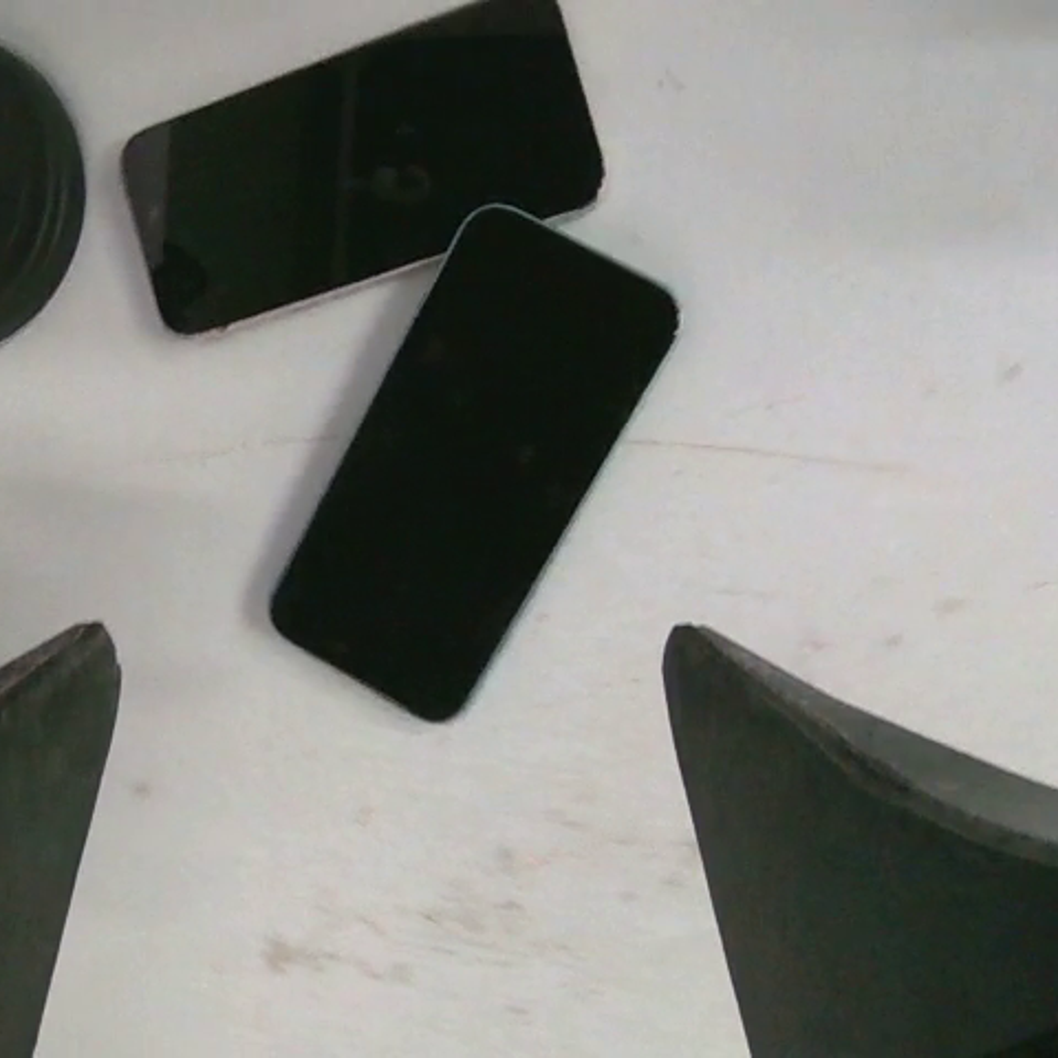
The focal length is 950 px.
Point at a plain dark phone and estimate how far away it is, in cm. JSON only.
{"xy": [311, 186], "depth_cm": 29.3}
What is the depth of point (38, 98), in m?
0.309
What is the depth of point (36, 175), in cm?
30.8
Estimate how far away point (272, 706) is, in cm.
30.7
